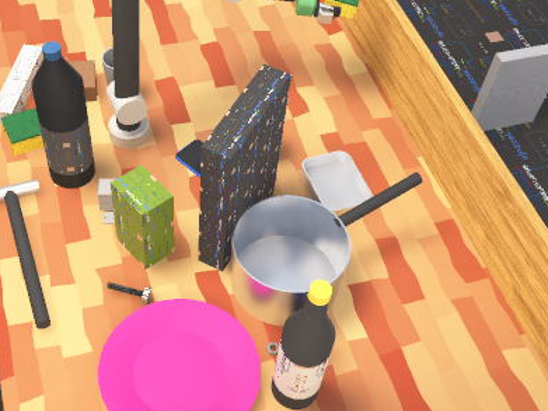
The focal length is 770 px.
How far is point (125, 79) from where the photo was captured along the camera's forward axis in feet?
4.661

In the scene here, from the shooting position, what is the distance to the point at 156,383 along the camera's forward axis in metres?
1.234

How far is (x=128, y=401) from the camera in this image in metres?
1.203

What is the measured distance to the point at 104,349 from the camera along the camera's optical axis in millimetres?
1244

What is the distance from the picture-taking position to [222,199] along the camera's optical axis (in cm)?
122.9

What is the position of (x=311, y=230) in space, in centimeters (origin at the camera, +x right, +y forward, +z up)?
(6.8, 141.2, -4.6)

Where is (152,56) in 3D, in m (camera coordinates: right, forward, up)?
(-0.273, 1.721, 0.332)

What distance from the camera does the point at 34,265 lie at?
1.330m

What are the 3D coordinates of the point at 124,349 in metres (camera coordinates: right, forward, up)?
(-0.247, 1.257, -0.238)

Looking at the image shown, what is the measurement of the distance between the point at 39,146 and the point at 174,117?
0.283 meters

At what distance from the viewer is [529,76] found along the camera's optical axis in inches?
109.36

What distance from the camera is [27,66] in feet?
5.278

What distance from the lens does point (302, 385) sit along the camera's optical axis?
116.4 centimetres
